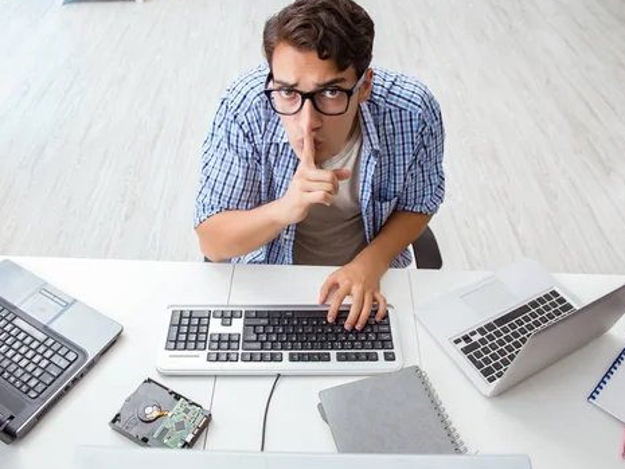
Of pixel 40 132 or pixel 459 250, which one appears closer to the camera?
pixel 459 250

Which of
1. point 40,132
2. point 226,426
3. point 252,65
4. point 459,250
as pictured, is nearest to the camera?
point 226,426

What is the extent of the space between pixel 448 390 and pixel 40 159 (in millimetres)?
2381

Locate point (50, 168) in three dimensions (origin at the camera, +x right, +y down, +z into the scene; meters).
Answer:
(-1.29, -0.32, 2.57)

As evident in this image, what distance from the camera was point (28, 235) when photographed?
2.28m

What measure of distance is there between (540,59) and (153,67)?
2.43 m

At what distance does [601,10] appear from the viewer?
12.7ft

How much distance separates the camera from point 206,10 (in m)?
3.80

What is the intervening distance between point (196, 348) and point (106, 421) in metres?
0.20

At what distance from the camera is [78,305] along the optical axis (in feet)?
3.52

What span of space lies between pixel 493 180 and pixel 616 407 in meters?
1.76

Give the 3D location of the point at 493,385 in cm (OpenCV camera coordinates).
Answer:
(33, 27, 98)

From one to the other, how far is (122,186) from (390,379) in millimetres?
1918

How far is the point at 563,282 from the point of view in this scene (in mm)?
1181

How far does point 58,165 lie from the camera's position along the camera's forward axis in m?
2.59

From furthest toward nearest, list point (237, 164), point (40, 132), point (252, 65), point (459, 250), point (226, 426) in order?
point (252, 65) → point (40, 132) → point (459, 250) → point (237, 164) → point (226, 426)

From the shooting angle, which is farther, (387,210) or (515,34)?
(515,34)

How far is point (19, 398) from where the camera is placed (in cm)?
92

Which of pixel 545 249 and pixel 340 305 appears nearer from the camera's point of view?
pixel 340 305

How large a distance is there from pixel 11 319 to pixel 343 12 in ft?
2.87

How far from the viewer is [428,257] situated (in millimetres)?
1370

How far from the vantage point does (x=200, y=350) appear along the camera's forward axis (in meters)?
1.01

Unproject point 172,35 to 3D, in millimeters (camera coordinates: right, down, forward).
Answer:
(-938, -1334, 3525)
